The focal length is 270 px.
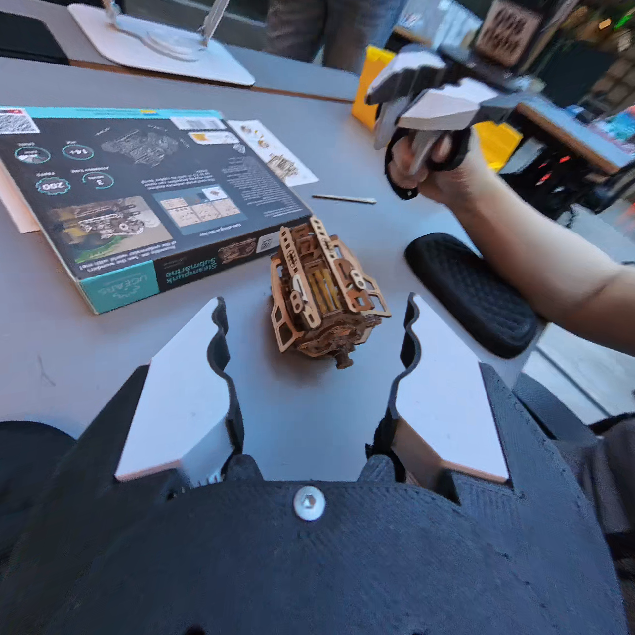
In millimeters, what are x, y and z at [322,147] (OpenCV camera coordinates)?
(8, -277, 433)

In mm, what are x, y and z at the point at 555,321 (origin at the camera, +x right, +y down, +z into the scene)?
(322, 6, 361)

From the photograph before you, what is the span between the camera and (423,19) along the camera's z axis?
2352mm

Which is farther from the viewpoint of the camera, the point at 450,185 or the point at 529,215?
the point at 529,215

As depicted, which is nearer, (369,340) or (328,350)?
(328,350)

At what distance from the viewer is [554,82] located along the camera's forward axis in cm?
427.3

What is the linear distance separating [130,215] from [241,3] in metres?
5.187

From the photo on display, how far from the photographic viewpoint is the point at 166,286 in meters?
0.198

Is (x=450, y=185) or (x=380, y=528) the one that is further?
(x=450, y=185)

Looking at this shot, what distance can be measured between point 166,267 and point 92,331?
0.061 meters

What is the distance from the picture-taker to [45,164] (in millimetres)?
179

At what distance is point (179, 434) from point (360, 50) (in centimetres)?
127.3

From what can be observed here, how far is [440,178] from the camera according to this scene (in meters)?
0.284

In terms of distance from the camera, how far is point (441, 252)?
347mm

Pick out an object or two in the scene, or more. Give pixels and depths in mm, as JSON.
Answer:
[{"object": "kit box", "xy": [137, 192], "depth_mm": 195}]

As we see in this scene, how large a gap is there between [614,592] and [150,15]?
3.914 metres

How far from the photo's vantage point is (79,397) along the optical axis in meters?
0.150

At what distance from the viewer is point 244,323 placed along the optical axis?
212 mm
